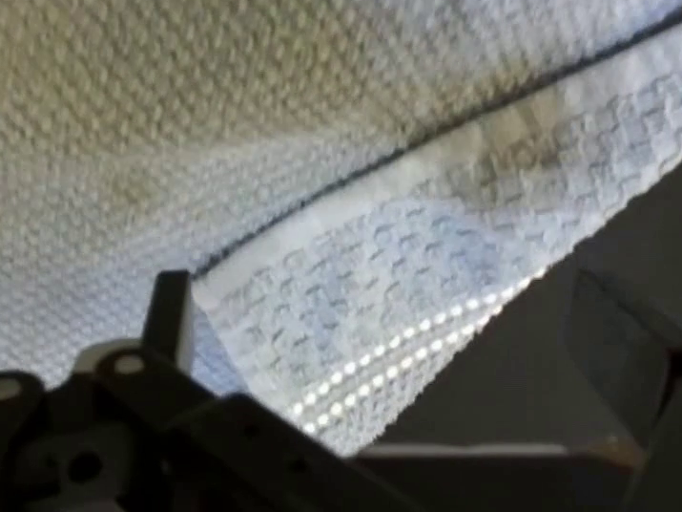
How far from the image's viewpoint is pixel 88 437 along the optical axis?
107 mm

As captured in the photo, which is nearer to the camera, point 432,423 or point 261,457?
point 261,457

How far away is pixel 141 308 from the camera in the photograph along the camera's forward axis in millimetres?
218

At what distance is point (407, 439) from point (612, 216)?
0.360 feet

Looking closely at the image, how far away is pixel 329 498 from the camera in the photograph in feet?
0.262

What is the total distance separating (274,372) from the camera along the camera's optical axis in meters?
0.236

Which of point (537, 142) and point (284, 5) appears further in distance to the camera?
point (537, 142)

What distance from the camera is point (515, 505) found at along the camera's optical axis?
0.300 ft

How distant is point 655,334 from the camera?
0.137m

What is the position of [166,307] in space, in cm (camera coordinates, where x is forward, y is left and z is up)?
(13.5, 3.4, -1.0)

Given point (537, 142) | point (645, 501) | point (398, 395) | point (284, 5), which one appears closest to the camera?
point (645, 501)

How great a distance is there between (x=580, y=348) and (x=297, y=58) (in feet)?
0.323

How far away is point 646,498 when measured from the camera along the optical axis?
3.27 inches

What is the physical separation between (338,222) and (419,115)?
3.9 cm

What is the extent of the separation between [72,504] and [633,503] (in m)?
0.074

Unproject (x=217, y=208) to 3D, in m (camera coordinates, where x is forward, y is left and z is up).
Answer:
(0.203, 0.037, 0.014)

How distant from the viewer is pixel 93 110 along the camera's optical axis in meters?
0.177

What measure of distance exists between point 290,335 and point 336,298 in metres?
0.020

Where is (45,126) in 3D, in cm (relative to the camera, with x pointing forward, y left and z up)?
(17.6, 7.8, 3.4)

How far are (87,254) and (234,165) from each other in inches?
2.06

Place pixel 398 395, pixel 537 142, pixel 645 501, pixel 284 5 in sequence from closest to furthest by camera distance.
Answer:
pixel 645 501, pixel 284 5, pixel 537 142, pixel 398 395

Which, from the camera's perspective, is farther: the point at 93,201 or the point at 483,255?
the point at 483,255

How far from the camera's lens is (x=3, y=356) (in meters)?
0.218
